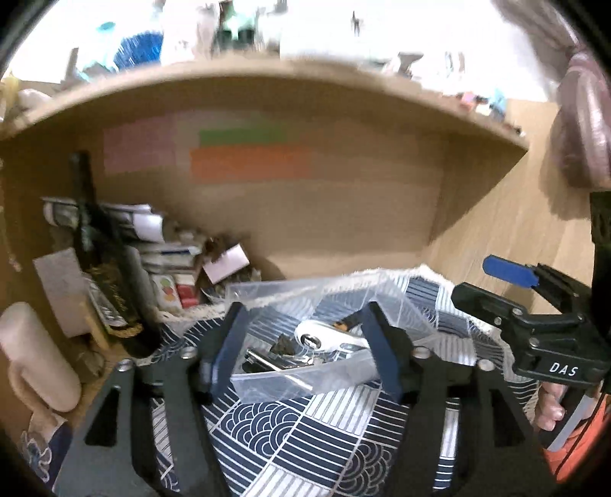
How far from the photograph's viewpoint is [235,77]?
147 mm

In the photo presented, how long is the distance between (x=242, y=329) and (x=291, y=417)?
0.191m

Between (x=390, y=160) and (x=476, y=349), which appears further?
(x=390, y=160)

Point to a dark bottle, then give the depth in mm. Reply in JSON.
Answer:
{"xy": [104, 275], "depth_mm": 194}

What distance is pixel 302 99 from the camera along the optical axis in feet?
0.838

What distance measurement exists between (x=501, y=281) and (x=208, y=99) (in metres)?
0.554

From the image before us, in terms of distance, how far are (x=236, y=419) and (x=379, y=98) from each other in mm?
383

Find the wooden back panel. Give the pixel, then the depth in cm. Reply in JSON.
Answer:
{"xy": [343, 213], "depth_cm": 44.7}

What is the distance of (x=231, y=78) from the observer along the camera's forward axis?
14.7cm

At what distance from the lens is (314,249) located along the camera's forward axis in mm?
467

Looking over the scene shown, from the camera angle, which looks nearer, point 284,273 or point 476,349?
point 476,349

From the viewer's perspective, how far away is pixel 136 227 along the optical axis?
0.246 metres

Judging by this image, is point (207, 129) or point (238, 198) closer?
point (207, 129)

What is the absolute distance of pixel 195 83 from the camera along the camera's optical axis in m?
0.147

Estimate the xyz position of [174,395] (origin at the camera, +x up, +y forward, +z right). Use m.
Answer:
(-0.046, 0.053, -0.040)

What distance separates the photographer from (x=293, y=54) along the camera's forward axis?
0.413 feet

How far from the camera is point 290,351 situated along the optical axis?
0.295m

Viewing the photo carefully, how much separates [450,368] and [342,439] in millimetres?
210

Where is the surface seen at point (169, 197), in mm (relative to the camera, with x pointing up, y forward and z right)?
(85, 352, -234)

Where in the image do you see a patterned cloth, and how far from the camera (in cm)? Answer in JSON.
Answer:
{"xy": [305, 432], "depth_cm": 20.0}
